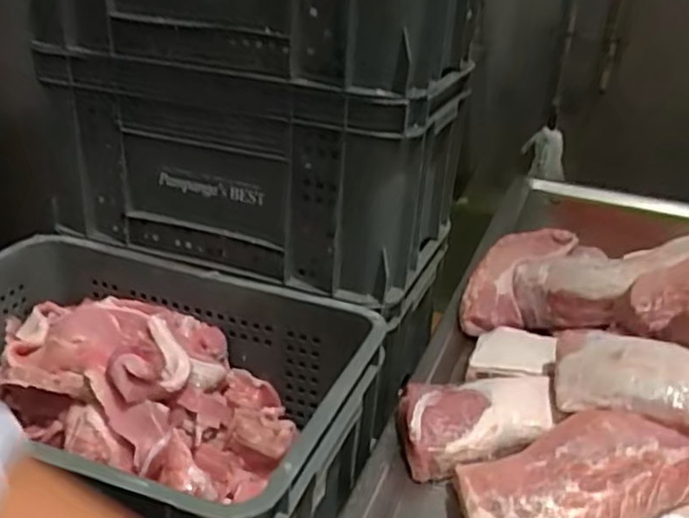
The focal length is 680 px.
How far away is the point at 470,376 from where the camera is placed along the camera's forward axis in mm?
946

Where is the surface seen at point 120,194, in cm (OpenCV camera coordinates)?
(-28.9, -8.3, 88.4)

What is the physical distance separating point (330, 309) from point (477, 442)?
9.18 inches

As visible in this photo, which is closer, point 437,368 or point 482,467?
point 482,467

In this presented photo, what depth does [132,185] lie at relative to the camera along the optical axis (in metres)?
0.872

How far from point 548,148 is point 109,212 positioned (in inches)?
76.42

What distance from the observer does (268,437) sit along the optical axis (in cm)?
81.9

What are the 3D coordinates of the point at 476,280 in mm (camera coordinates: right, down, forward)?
(218, 36, 1130)

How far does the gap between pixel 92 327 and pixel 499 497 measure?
493mm

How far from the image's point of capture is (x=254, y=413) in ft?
2.740

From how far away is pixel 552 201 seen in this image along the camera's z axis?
1857 mm

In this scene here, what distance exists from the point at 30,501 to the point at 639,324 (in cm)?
80.2

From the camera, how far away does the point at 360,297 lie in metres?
0.829

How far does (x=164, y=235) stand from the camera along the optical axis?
0.897 metres

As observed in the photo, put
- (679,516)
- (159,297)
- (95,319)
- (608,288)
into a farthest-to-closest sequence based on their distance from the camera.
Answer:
1. (608,288)
2. (159,297)
3. (95,319)
4. (679,516)

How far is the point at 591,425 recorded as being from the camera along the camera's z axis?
76.7 cm

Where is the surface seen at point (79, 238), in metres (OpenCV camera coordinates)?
(-0.357, -0.028, 0.918)

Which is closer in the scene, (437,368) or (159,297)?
(159,297)

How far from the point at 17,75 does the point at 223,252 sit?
34.1 centimetres

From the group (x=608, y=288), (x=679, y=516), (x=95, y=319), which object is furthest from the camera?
(x=608, y=288)

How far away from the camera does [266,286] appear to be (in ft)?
2.780

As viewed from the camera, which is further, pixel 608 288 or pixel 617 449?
pixel 608 288

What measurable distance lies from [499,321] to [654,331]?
239 millimetres
